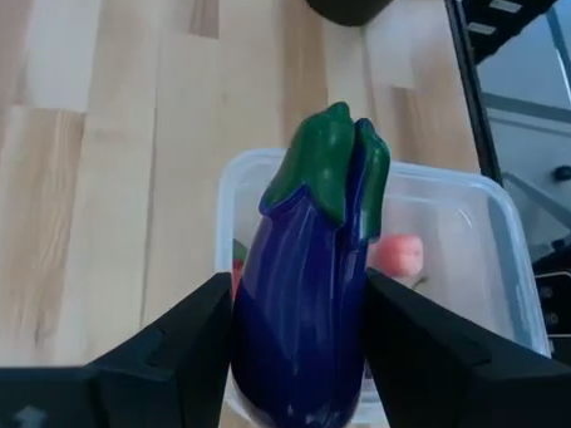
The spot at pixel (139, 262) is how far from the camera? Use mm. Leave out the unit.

240

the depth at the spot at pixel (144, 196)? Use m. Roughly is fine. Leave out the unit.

0.25

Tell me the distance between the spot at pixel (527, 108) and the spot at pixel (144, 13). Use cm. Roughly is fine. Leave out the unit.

187

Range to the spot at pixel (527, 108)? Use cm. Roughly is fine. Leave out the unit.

178

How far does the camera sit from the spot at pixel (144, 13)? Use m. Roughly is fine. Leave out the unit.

0.30

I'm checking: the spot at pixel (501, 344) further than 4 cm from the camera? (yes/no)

yes

